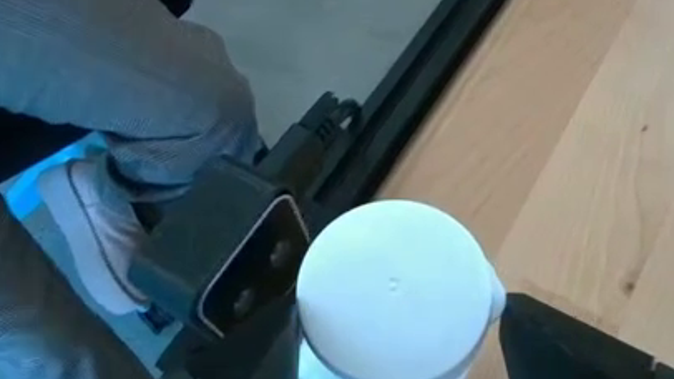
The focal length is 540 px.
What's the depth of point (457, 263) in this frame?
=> 0.108 metres from the camera.
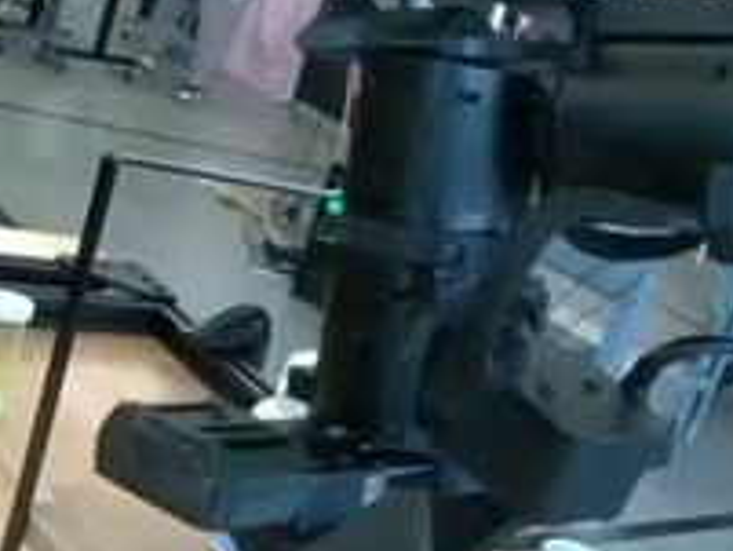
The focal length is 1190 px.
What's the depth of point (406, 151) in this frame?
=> 0.342 metres from the camera.
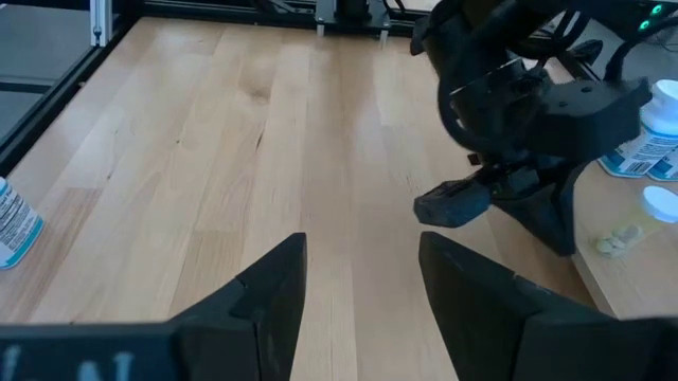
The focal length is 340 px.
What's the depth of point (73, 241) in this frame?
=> 0.278 metres from the camera.
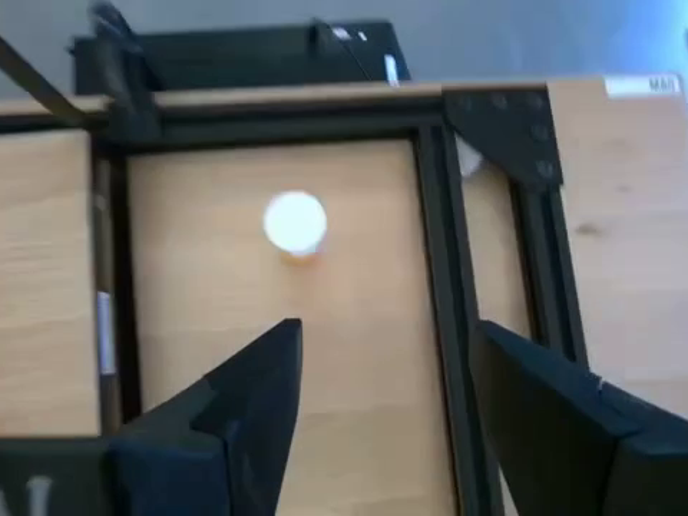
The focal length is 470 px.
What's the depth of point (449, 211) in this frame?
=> 0.249 metres from the camera.
